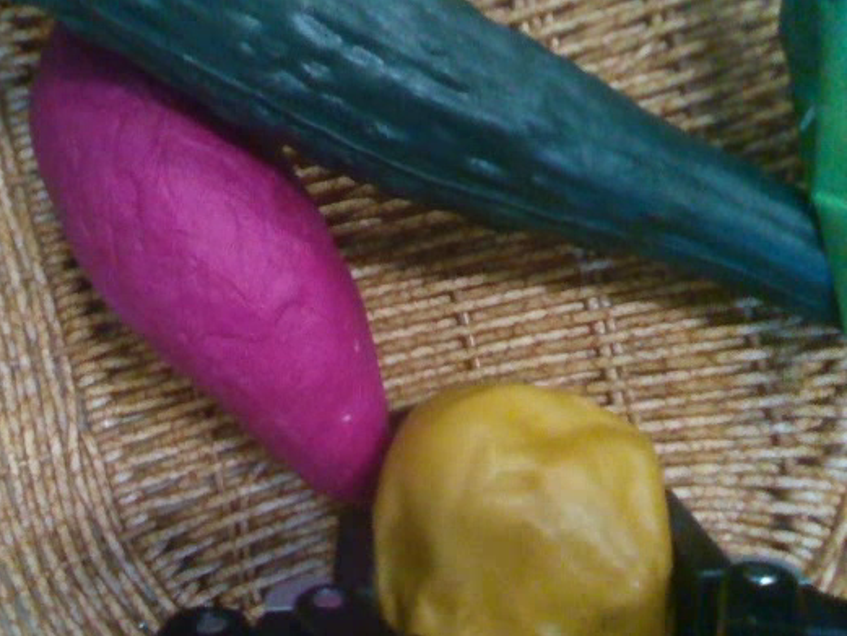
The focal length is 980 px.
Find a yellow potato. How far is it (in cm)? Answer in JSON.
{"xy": [522, 540], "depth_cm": 15.5}
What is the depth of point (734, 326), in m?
0.208
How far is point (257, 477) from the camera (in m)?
0.222
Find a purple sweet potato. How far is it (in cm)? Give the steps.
Pixel: (205, 264)
Endpoints: (31, 96), (386, 406)
Span in the image = √((386 - 31)² + (406 - 96)²) = 471 px
True span ≈ 8.7 cm
Distance = focal length × true span / span in the image = 980 × 8.7 / 471 = 18.1 cm
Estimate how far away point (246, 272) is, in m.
0.169
